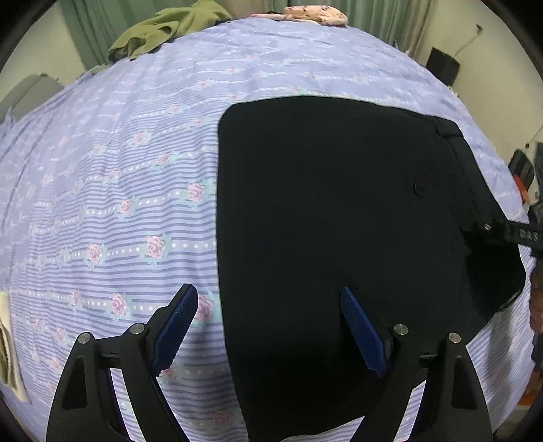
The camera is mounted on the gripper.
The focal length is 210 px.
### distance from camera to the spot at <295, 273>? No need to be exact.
141 millimeters.

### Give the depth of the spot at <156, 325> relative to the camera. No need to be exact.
75 millimeters.

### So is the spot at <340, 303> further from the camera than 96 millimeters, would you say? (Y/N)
Y.

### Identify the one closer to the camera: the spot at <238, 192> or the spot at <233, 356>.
The spot at <233, 356>.

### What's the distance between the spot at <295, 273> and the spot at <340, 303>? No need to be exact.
39 millimeters.

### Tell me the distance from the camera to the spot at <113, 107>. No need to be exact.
261 millimeters.

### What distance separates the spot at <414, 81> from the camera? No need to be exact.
320 millimeters.

